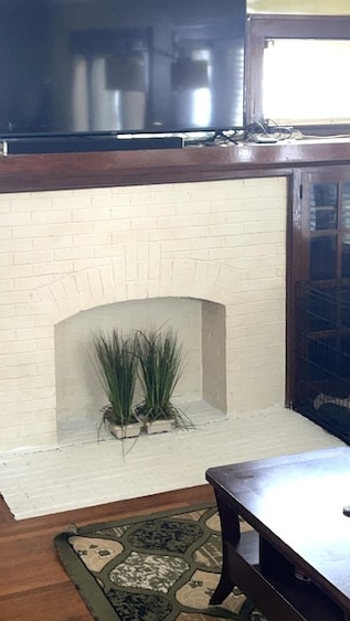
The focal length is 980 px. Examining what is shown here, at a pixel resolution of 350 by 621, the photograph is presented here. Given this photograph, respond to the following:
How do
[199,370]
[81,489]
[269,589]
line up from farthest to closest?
[199,370] → [81,489] → [269,589]

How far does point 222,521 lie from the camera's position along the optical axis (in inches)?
126

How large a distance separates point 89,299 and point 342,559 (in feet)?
7.53

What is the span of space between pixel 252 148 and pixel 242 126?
0.25 m

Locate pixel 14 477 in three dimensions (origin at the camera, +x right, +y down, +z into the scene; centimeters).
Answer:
(-71, 74, 435)

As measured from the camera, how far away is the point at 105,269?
466 cm

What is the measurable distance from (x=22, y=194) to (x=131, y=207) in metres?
0.55

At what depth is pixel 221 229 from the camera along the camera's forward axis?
4.89 metres

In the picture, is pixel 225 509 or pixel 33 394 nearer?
pixel 225 509

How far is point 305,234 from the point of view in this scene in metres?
5.06

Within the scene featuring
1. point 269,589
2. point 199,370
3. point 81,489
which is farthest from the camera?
point 199,370

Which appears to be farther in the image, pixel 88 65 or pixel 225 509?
pixel 88 65

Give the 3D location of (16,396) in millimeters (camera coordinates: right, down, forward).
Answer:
(-743, 401, 4575)

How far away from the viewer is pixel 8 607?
3.28 meters

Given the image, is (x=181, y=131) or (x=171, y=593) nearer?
(x=171, y=593)

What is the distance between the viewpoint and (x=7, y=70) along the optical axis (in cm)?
431

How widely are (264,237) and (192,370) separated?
2.72ft

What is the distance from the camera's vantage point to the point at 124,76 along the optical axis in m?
4.57

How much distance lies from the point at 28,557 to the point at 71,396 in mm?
1439

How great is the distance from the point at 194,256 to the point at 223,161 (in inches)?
19.4

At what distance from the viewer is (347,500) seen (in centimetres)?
302

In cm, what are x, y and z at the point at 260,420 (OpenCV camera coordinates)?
(43, 56, 499)

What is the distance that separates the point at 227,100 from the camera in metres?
4.84
